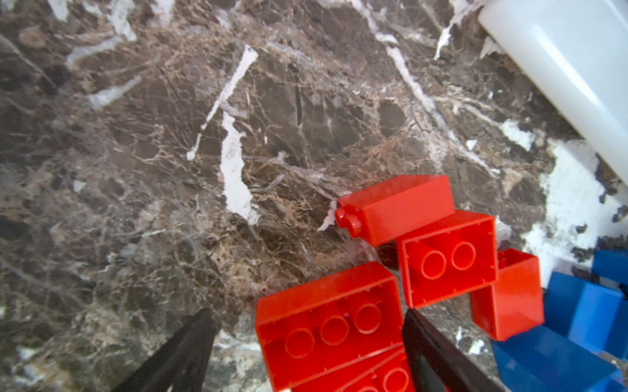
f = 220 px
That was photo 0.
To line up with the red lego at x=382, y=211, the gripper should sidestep right.
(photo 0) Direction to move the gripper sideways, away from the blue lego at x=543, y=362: left.
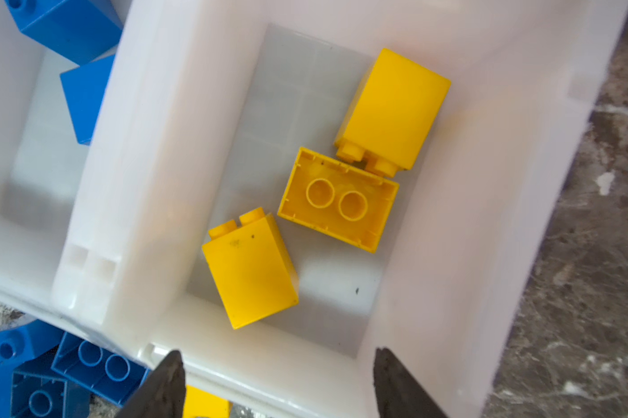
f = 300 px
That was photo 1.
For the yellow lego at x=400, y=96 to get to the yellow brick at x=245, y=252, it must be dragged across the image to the left.
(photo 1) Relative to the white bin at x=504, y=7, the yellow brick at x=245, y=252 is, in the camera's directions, 86 millimeters to the left, 79 millimeters down and 37 millimeters forward.
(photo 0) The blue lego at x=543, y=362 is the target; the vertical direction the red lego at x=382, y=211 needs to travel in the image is down.
